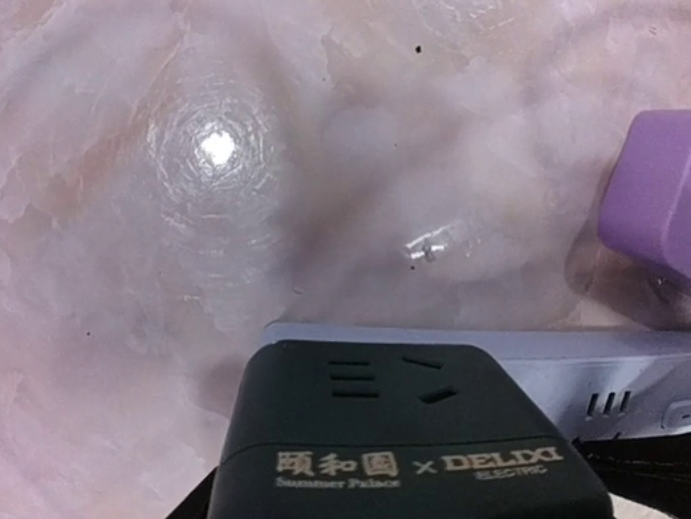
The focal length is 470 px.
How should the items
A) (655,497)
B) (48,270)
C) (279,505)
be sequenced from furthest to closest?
(48,270)
(655,497)
(279,505)

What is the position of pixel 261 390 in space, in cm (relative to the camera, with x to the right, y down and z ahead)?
(-1.5, 2.4, 8.3)

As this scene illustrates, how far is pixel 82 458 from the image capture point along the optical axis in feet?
0.436

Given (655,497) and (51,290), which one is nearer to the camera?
(655,497)

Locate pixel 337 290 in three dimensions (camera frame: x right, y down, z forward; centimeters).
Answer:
(-0.2, 0.8, 12.8)

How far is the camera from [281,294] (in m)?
0.127

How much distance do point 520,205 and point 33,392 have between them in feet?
0.537

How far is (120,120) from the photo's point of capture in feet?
0.367

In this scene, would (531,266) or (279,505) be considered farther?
(531,266)

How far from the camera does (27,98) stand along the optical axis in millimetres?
107

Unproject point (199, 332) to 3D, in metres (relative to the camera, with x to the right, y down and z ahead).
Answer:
(-0.041, 0.020, 0.127)

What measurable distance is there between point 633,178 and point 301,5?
10.7cm

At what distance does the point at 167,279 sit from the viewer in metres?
0.123

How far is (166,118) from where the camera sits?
113 millimetres

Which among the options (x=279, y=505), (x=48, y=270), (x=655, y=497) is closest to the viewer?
(x=279, y=505)

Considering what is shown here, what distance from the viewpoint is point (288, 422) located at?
0.072m

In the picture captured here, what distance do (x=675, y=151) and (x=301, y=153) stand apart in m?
0.104

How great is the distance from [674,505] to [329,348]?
96mm

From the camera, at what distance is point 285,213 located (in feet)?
0.401

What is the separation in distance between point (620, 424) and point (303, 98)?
5.16 inches

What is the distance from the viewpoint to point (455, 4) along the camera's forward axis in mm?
114

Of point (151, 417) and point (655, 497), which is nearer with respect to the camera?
point (655, 497)

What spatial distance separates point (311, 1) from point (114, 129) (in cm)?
6.2
